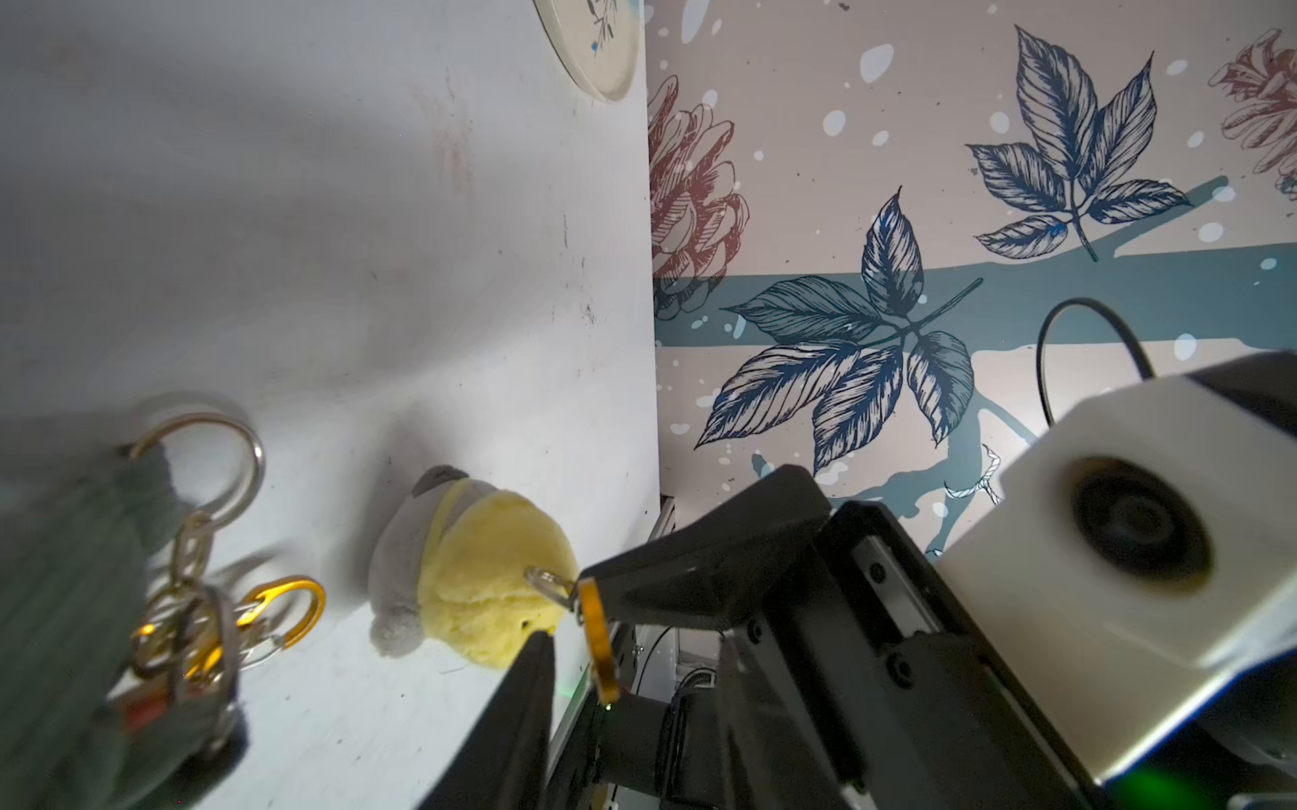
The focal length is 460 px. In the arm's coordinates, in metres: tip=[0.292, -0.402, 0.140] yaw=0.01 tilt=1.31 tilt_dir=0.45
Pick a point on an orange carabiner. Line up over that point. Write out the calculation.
Orange carabiner: pixel (596, 645)
Where the gripper would land: (225, 579)
Gap right in the image: about -0.003 m
Gap up in the image: about 0.002 m
Image right, in the arm's axes = (cos(yaw), sin(yaw)) = (cos(0.01), sin(0.01)) = (1.000, 0.010)
Image up, in the arm's axes = (-sin(yaw), cos(yaw)) = (-0.010, 1.000)
Move = gap right * image right + gap up * image up = -0.003 * (1.000, 0.010) + 0.002 * (-0.010, 1.000) = (-0.003, 0.002) m
New position = tip + move = (0.292, -0.402) + (-0.003, 0.002) = (0.289, -0.400) m
Length of the move = sqrt((-0.003)^2 + 0.002^2) = 0.004 m
Lined up to begin with (within 0.02 m)? 0.004 < 0.02, so yes
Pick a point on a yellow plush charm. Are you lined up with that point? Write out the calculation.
Yellow plush charm: pixel (477, 574)
Where the gripper would land: (225, 579)
Gap right in the image: about 0.030 m
Gap up in the image: about -0.003 m
Image right, in the arm's axes = (cos(yaw), sin(yaw)) = (cos(0.01), sin(0.01)) = (1.000, 0.010)
Image up, in the arm's axes = (-sin(yaw), cos(yaw)) = (-0.010, 1.000)
Move = gap right * image right + gap up * image up = 0.030 * (1.000, 0.010) + (-0.003) * (-0.010, 1.000) = (0.030, -0.003) m
New position = tip + move = (0.292, -0.402) + (0.030, -0.003) = (0.322, -0.405) m
Length of the move = sqrt(0.030^2 + (-0.003)^2) = 0.030 m
Lined up (within 0.02 m)? 0.030 >= 0.02, so no
